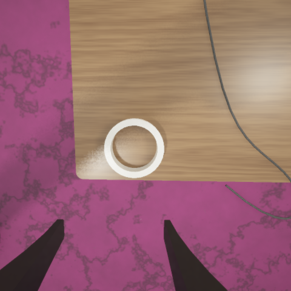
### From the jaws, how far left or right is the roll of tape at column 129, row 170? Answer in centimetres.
0.5 to the right

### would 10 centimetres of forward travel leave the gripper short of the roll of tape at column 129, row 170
yes

